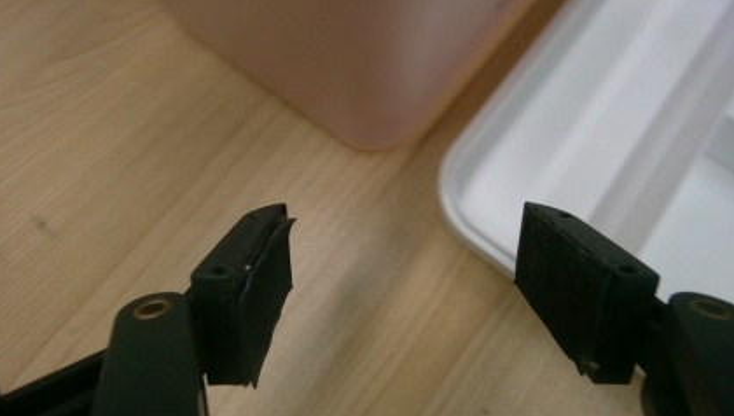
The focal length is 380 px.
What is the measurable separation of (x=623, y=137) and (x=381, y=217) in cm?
12.3

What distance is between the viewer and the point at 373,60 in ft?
0.41

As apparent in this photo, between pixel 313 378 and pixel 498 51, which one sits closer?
pixel 313 378

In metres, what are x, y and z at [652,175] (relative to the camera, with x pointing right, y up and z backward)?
(0.133, 0.015, -0.176)

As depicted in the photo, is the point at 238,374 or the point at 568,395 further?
the point at 568,395

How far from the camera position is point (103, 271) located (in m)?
0.17

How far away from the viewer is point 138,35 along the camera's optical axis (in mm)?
198

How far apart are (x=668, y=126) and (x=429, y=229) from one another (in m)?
0.13

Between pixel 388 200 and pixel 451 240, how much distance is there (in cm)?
3.3

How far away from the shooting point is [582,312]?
0.07 metres

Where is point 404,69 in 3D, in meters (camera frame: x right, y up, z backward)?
(0.012, 0.046, -0.126)

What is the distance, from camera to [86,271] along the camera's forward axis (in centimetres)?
16.5

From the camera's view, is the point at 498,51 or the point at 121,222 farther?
the point at 498,51

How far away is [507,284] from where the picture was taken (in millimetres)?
163

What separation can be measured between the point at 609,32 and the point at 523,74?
56mm

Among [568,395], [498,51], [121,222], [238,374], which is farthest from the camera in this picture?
[498,51]

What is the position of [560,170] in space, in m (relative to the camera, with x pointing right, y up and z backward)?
(0.090, 0.018, -0.177)

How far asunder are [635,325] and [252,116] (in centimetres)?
17.0

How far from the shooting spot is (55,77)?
0.19m

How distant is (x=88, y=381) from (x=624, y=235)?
193 mm

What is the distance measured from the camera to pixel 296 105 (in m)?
0.18

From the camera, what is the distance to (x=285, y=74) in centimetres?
16.5

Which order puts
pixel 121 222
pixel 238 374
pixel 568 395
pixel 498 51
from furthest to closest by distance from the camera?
pixel 498 51
pixel 121 222
pixel 568 395
pixel 238 374
